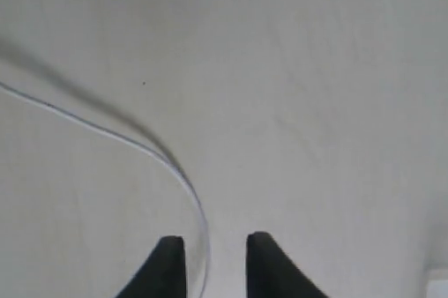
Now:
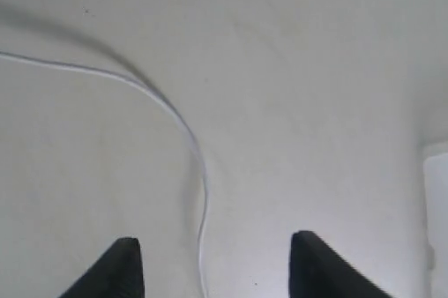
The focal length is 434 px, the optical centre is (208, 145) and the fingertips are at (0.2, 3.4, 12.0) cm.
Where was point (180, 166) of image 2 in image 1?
[189, 243]
